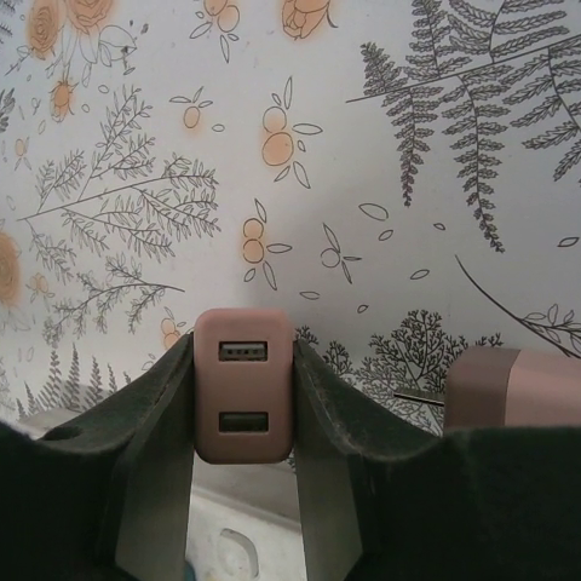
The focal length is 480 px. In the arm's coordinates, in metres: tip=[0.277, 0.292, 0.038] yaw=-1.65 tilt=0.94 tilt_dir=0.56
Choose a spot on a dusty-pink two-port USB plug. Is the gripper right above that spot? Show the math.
Dusty-pink two-port USB plug: pixel (242, 385)
Spot straight below the gripper: (293, 333)
Gap right in the image: about 0.018 m (measured in the arm's xy plane; from this camera angle, the point appears left of the landing spot)
Gap up in the image: about -0.001 m
Image right, in the arm's axes = (cos(yaw), sin(yaw)) = (cos(-1.65), sin(-1.65)) = (-0.079, -0.997)
Image up, in the arm's axes = (-sin(yaw), cos(yaw)) = (0.997, -0.079)
Move = gap right * image right + gap up * image up = 0.018 * (-0.079, -0.997) + (-0.001) * (0.997, -0.079) = (-0.002, -0.018) m
Goal = tip + move = (0.277, 0.292) + (-0.002, -0.018) = (0.275, 0.274) m
Length of the move = sqrt((-0.002)^2 + (-0.018)^2) = 0.018 m
Lined up (within 0.02 m)? 0.018 < 0.02, so yes
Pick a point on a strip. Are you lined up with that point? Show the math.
Strip: pixel (251, 553)
Spot straight below the gripper: (293, 333)
Gap right in the image: about 0.005 m (measured in the arm's xy plane; from this camera angle, the point appears left of the landing spot)
Gap up in the image: about -0.068 m
Image right, in the arm's axes = (cos(yaw), sin(yaw)) = (cos(-1.65), sin(-1.65)) = (-0.079, -0.997)
Image up, in the arm's axes = (-sin(yaw), cos(yaw)) = (0.997, -0.079)
Move = gap right * image right + gap up * image up = 0.005 * (-0.079, -0.997) + (-0.068) * (0.997, -0.079) = (-0.068, 0.000) m
Goal = tip + move = (0.277, 0.292) + (-0.068, 0.000) = (0.209, 0.292) m
Length of the move = sqrt((-0.068)^2 + 0.000^2) = 0.068 m
Lined up (within 0.02 m)? 0.068 >= 0.02, so no
